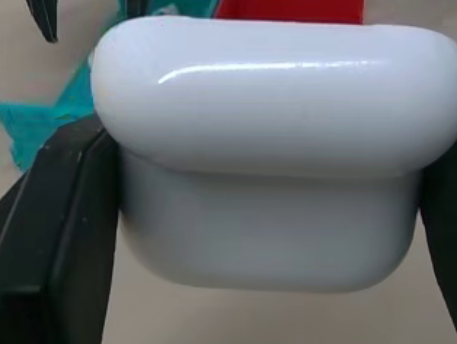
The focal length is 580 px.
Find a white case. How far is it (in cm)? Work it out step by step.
Pixel: (278, 149)
Edges: (120, 149), (433, 162)
Size in the image = √((433 − 120)² + (162 − 149)²) = 313 px
Physical size ≈ 4.2 cm
Depth = focal length × physical size / size in the image = 580 × 4.2 / 313 = 7.8 cm
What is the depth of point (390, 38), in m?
0.076
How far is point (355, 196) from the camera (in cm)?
8.6
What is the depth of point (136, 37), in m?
0.077
